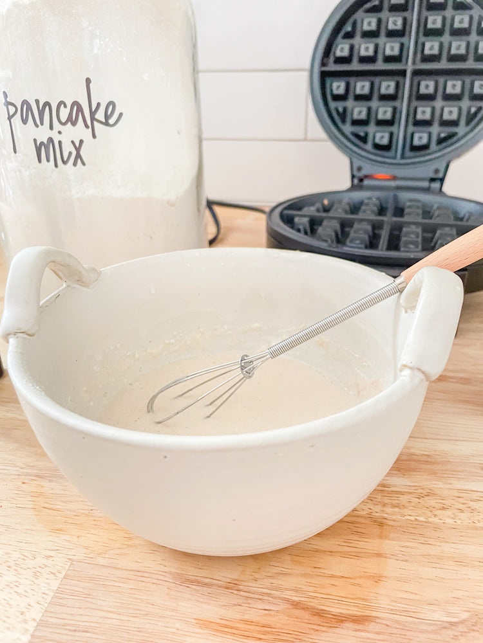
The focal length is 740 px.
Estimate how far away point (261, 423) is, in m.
0.453
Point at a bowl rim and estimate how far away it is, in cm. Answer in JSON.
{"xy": [201, 442], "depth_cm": 30.4}
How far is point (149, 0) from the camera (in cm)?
50.8
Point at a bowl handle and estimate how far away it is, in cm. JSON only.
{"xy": [431, 319], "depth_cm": 34.8}
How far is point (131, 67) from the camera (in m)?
0.515
